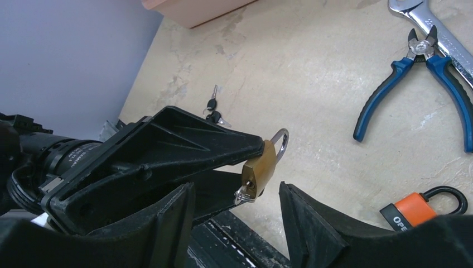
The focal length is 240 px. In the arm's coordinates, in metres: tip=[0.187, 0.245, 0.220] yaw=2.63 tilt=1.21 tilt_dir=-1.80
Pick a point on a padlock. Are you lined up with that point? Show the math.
Padlock: at (260, 166)
Going straight down, the gripper lands at: (257, 183)
Error right in the picture ~ 0.003 m
Error up in the picture ~ 0.012 m
Picture right, in the arm's axes = (cos(yaw), sin(yaw)) = (cos(2.63), sin(2.63)) = (-0.872, 0.490)
Picture up, in the arm's axes = (-sin(yaw), cos(yaw)) = (-0.490, -0.872)
Move = error right * picture right + error up * picture up = 0.003 * (-0.872, 0.490) + 0.012 * (-0.490, -0.872) = (-0.008, -0.009) m
Goal = tip + move = (0.187, 0.245) + (-0.008, -0.009) = (0.179, 0.236) m
Length of the move = sqrt((-0.008)**2 + (-0.009)**2) = 0.012 m
Lined up (within 0.02 m)? 0.012 < 0.02, so yes
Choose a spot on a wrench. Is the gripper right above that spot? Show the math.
Wrench: at (423, 19)
Going straight down, the gripper lands at: (257, 183)
Error right in the picture ~ 0.131 m
Error up in the picture ~ 0.204 m
Picture right, in the arm's axes = (cos(yaw), sin(yaw)) = (cos(2.63), sin(2.63)) = (-0.872, 0.490)
Picture up, in the arm's axes = (-sin(yaw), cos(yaw)) = (-0.490, -0.872)
Move = error right * picture right + error up * picture up = 0.131 * (-0.872, 0.490) + 0.204 * (-0.490, -0.872) = (-0.214, -0.114) m
Goal = tip + move = (0.187, 0.245) + (-0.214, -0.114) = (-0.027, 0.131) m
Length of the move = sqrt((-0.214)**2 + (-0.114)**2) = 0.242 m
Lined up (within 0.02 m)? 0.242 >= 0.02, so no
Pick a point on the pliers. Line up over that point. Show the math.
Pliers: at (421, 47)
Going straight down, the gripper lands at: (257, 183)
Error right in the picture ~ 0.121 m
Error up in the picture ~ 0.162 m
Picture right, in the arm's axes = (cos(yaw), sin(yaw)) = (cos(2.63), sin(2.63)) = (-0.872, 0.490)
Picture up, in the arm's axes = (-sin(yaw), cos(yaw)) = (-0.490, -0.872)
Move = error right * picture right + error up * picture up = 0.121 * (-0.872, 0.490) + 0.162 * (-0.490, -0.872) = (-0.185, -0.082) m
Goal = tip + move = (0.187, 0.245) + (-0.185, -0.082) = (0.002, 0.163) m
Length of the move = sqrt((-0.185)**2 + (-0.082)**2) = 0.202 m
Lined up before moving (within 0.02 m)? 0.202 >= 0.02, so no
